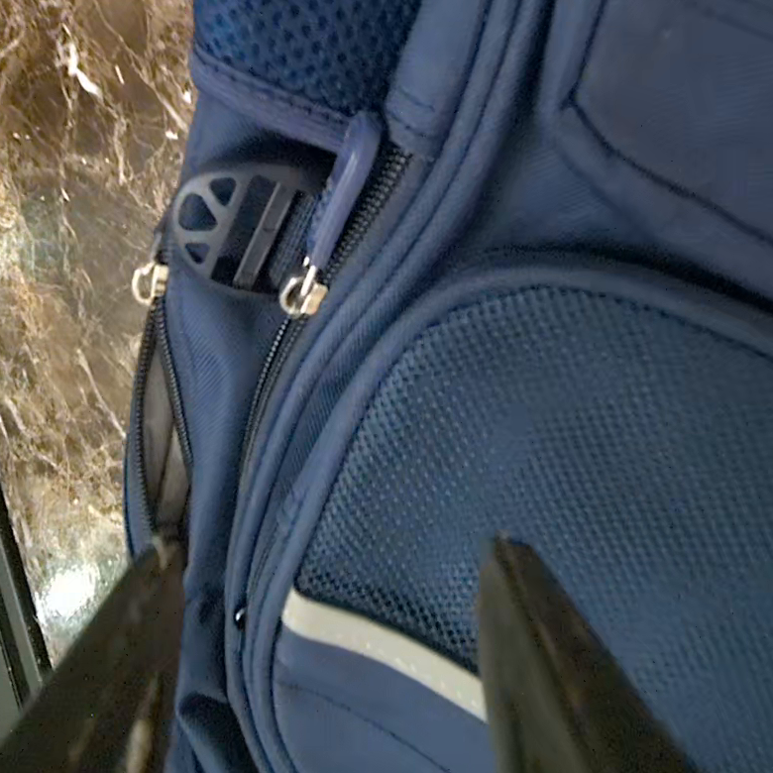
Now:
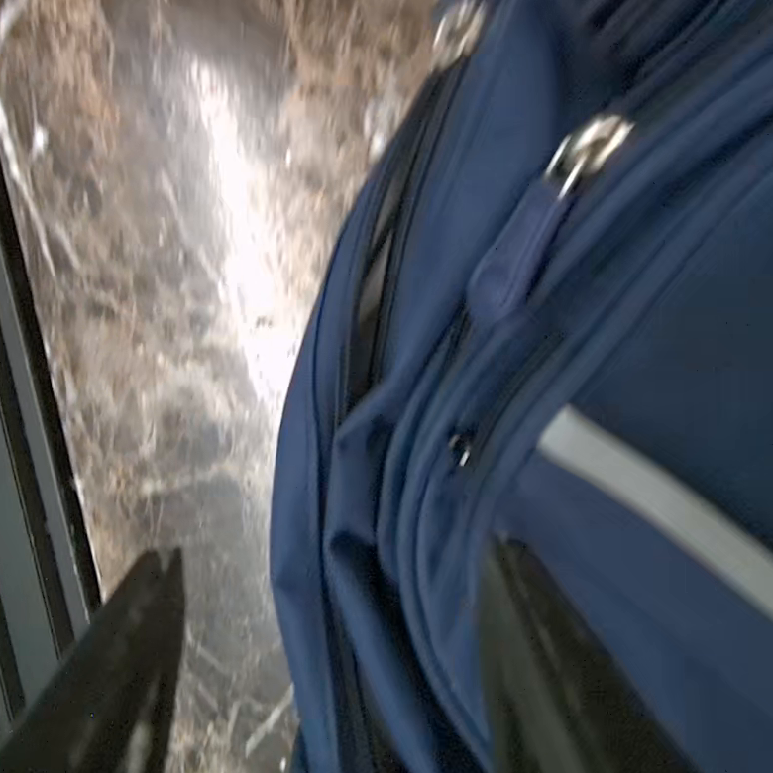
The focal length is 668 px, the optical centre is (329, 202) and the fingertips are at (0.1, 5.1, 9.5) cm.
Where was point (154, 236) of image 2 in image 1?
[77, 403]
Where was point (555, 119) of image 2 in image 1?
[243, 340]
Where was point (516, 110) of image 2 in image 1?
[207, 339]
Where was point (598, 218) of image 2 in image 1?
[279, 426]
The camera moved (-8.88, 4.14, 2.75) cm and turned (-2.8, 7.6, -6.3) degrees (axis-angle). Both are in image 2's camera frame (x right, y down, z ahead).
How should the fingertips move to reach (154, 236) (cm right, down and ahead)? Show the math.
In image 1: (77, 403)
Lens distortion: small
Without the rotation = (77, 403) rotated by (2.8, -7.6, 6.3) degrees = (-46, 344)
Disparity in x = -46 - 154 = -200 px
Pixels from centre = -46 - 329 = -375 px
Depth = (focal length × move right - pixels from centre × move ahead) / disparity = (668 × (-8.88) - (-375) × 2.75) / (-200) = (-5931.84 - (-1031.25)) / (-200) = -4900.59 / (-200) = 24.5 cm
Right of the camera = (x - centre x) × depth / focal length = (154 - 329) × 24.5 / 668 = -6.4 cm
Down from the camera = (y - centre y) × depth / focal length = (236 - 202) × 24.5 / 668 = 1.2 cm
Offset = (right, down, depth) - fingertips = (-6.4, 1.2, 24.5) - (0.1, 5.1, 9.5) = (-6.5, -3.9, 15.0) cm
If I closed now, would that point be between the fingertips? no
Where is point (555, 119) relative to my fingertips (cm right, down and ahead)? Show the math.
In image 1: (243, 340)
Lens distortion: small
Without the rotation = (243, 340) rotated by (2.8, -7.6, 6.3) degrees = (139, 294)
Disparity in x = 139 - 555 = -416 px
Pixels from centre = 139 - 329 = -190 px
Depth = (focal length × move right - pixels from centre × move ahead) / disparity = (668 × (-8.88) - (-190) × 2.75) / (-416) = (-5931.84 - (-522.5)) / (-416) = -5409.34 / (-416) = 13.0 cm
Right of the camera = (x - centre x) × depth / focal length = (555 - 329) × 13.0 / 668 = 4.4 cm
Down from the camera = (y - centre y) × depth / focal length = (119 - 202) × 13.0 / 668 = -1.6 cm
Offset = (right, down, depth) - fingertips = (4.4, -1.6, 13.0) - (0.1, 5.1, 9.5) = (4.3, -6.7, 3.5) cm
If I closed now, would that point be between the fingertips? no
